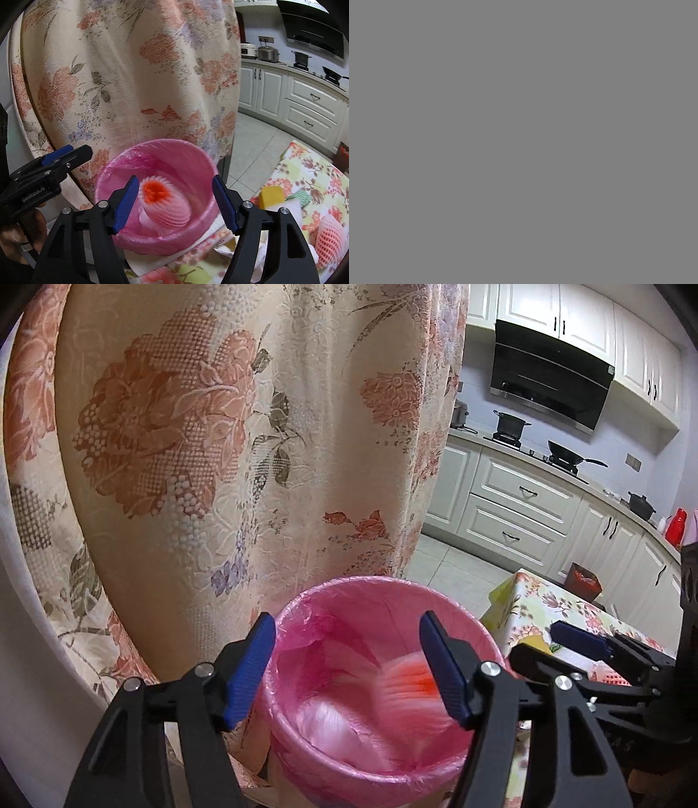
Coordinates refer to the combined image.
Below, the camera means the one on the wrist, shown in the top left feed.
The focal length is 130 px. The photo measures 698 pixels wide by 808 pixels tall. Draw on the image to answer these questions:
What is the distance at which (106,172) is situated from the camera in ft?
0.856

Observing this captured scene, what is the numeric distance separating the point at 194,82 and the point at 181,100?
68mm

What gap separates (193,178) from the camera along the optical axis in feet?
1.118

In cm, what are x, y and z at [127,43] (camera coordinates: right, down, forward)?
(-10.0, -21.0, 21.0)

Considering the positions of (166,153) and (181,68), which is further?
(166,153)

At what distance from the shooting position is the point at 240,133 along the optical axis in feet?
4.596

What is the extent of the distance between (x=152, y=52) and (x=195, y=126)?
0.697ft

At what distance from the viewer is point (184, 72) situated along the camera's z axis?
269 mm

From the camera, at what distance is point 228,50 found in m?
0.351

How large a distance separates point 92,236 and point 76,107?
22.9cm

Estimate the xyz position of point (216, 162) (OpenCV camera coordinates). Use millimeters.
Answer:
(174, 77, 544)

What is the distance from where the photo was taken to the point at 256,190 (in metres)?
0.832

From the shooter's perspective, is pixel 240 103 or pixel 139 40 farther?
pixel 240 103

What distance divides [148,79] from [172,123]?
0.125m

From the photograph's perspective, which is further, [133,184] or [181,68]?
[181,68]

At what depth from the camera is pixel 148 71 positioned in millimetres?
255

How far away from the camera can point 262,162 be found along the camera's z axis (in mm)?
1020

